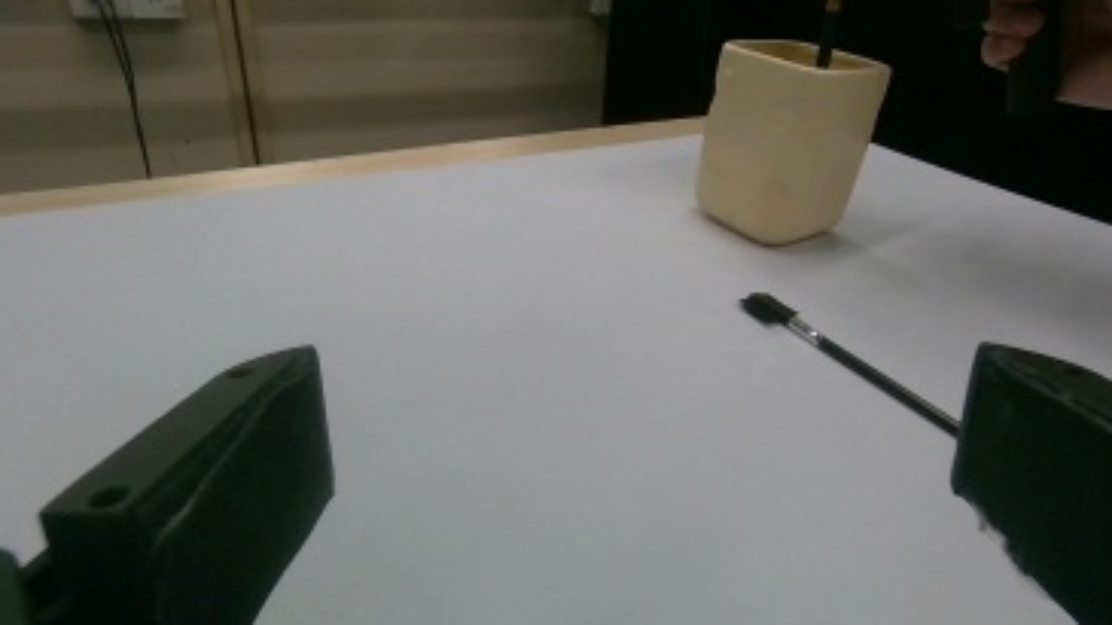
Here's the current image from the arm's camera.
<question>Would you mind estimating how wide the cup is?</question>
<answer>96 mm</answer>
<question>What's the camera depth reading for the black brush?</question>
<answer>318 mm</answer>
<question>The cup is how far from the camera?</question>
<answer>385 mm</answer>
